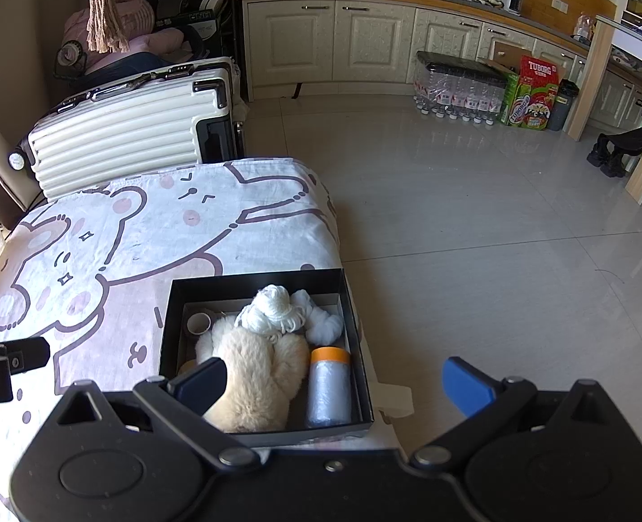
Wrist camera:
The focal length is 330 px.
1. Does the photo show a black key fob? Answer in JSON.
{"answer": false}
2. farther from camera: the point at (522, 301) or the point at (108, 119)? Answer in JSON.
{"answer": "point at (522, 301)"}
3. Looking at this photo, what's the depth of the cream plush toy (centimeters)? Answer in JSON.
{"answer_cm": 28.3}
4. Camera distance of the point at (578, 104) (centimeters)? Answer in JSON.
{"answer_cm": 121.3}
5. is there a bear-print sheet here
Answer in JSON.
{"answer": true}
